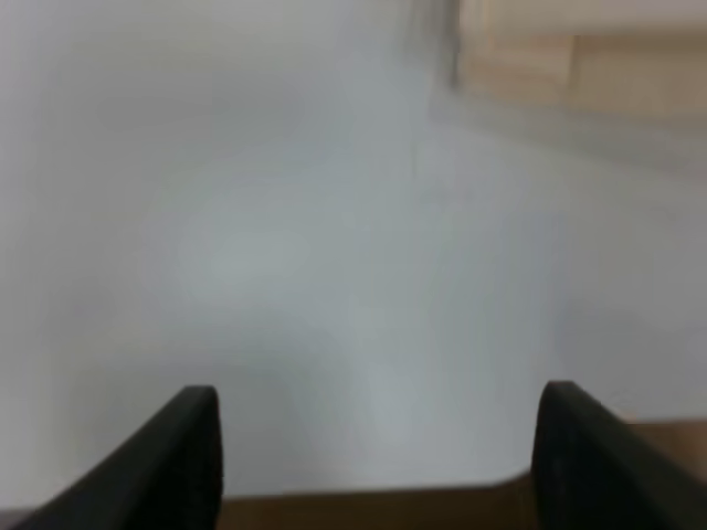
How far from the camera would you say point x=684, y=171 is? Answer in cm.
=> 35.9 cm.
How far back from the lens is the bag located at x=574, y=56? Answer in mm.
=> 350 mm from the camera.
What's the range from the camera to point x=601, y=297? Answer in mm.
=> 351 mm, roughly.
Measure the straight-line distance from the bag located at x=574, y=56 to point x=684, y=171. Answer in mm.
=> 85 mm
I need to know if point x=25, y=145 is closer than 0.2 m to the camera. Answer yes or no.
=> no
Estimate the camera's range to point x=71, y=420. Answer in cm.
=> Point x=71, y=420 sits about 34.2 cm away.
